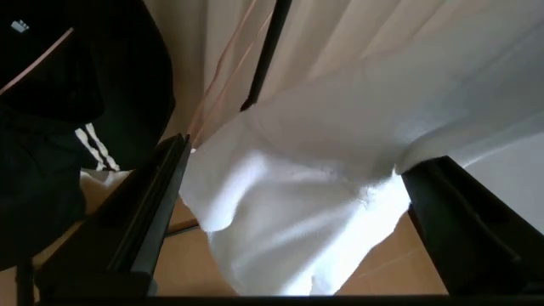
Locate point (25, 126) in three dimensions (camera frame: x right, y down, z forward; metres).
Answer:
(-0.281, -0.031, 0.308)

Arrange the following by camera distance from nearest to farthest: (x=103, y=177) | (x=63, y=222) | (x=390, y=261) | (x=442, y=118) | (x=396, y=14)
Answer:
(x=442, y=118), (x=63, y=222), (x=396, y=14), (x=103, y=177), (x=390, y=261)

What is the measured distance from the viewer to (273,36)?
0.386 metres

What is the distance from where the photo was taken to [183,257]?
1117mm

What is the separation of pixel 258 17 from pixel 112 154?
48.9 centimetres

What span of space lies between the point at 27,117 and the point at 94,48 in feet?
0.388

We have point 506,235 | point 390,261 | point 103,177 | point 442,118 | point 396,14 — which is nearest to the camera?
point 506,235

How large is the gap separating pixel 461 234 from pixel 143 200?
12.8 centimetres

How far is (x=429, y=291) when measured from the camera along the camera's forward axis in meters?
1.311

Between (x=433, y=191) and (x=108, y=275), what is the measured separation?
131 millimetres

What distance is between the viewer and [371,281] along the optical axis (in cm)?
127.1

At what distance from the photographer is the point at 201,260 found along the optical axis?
1128 mm

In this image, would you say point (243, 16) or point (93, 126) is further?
point (243, 16)

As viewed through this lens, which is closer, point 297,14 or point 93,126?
point 93,126

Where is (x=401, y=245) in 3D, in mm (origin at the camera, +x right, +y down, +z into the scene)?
(638, 455, 1381)

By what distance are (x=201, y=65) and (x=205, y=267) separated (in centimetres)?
79.8

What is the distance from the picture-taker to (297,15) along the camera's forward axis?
2.395 ft

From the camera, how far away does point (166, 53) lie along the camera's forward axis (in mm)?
520

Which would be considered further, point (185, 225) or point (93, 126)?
point (185, 225)

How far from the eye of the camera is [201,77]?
80.3cm

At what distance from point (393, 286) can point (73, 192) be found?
132.3 cm

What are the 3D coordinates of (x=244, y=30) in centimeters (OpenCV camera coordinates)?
(-8.0, -33.8, 75.3)

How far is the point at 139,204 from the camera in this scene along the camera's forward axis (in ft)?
0.367
